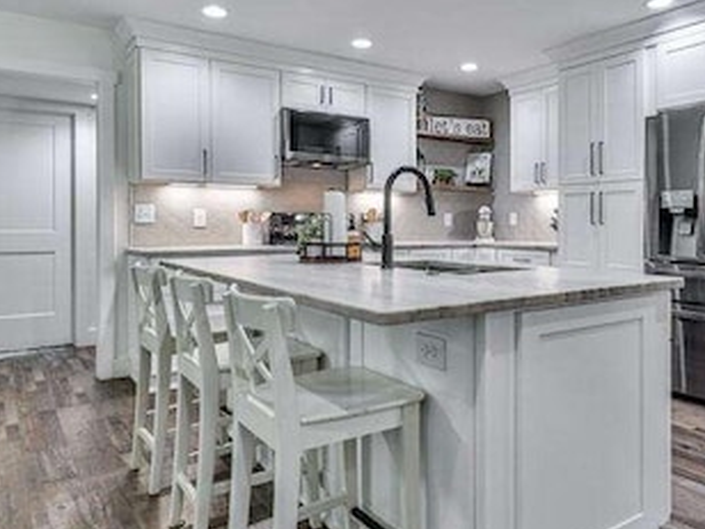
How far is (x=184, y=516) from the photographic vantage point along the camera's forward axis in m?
2.61

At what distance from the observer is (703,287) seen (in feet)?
11.2

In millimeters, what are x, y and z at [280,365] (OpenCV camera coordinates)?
(-155, 233, 1631)

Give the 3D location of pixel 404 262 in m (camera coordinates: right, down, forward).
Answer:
(0.27, -0.02, 3.05)

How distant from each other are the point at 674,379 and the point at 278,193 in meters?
3.41

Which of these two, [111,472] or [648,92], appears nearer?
[111,472]

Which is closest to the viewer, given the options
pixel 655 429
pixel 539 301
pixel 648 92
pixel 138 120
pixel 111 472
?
pixel 539 301

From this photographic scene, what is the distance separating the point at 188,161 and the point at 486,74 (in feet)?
8.81

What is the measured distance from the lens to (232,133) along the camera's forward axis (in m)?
4.91

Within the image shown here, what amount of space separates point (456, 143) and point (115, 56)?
321 cm

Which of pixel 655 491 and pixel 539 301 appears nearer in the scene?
pixel 539 301

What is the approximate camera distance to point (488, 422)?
1596 mm

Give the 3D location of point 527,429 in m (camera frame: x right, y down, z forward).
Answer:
(0.47, 0.43, 1.66)

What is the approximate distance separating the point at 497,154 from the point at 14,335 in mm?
4617

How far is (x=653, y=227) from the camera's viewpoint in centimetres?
373

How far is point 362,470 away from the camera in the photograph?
2162 mm

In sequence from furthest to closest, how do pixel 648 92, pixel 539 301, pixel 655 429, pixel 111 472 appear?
pixel 648 92
pixel 111 472
pixel 655 429
pixel 539 301

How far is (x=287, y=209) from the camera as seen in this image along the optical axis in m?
5.54

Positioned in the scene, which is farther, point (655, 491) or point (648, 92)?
point (648, 92)

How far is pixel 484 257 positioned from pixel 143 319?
330 cm

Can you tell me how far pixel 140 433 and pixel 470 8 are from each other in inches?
116

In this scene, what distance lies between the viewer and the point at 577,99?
14.5ft

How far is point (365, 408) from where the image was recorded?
1.71 m
